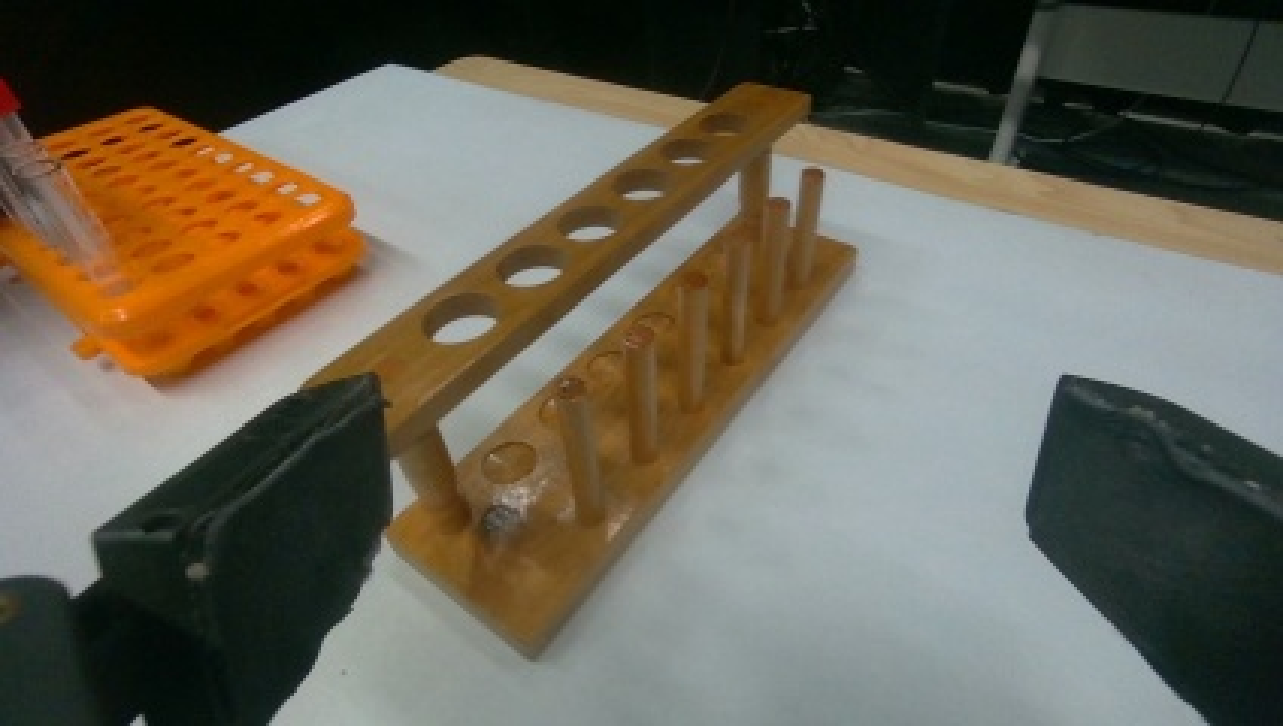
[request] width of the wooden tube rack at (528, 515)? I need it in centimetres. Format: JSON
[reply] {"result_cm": 10.0}
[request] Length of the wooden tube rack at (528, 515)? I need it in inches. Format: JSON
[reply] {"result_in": 8.2}
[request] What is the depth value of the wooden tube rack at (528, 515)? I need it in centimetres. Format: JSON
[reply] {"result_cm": 22.2}
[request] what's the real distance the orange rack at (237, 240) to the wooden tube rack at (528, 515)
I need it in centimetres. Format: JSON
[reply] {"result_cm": 21.3}
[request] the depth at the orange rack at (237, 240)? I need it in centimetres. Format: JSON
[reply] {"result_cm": 31.5}
